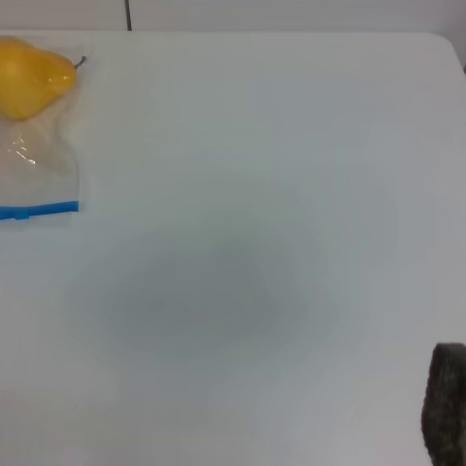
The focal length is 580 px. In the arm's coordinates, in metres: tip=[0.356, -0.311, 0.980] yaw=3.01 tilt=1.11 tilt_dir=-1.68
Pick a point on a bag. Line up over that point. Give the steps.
Bag: at (23, 165)
Going straight down, the gripper lands: below the image
Error right in the image ≈ -0.163 m
Error up in the image ≈ 0.342 m
Image right, in the arm's axes = (cos(yaw), sin(yaw)) = (cos(3.01), sin(3.01)) = (-0.991, 0.131)
Image up, in the arm's axes = (-sin(yaw), cos(yaw)) = (-0.131, -0.991)
Move = error right × image right + error up × image up = -0.163 × (-0.991, 0.131) + 0.342 × (-0.131, -0.991) = (0.117, -0.360) m
Target = tip + move = (0.356, -0.311) + (0.117, -0.360) = (0.473, -0.671) m
Distance to move = √(0.117² + (-0.360)²) = 0.379 m
Lined up before the move (within 0.02 m)? 0.379 ≥ 0.02, so no
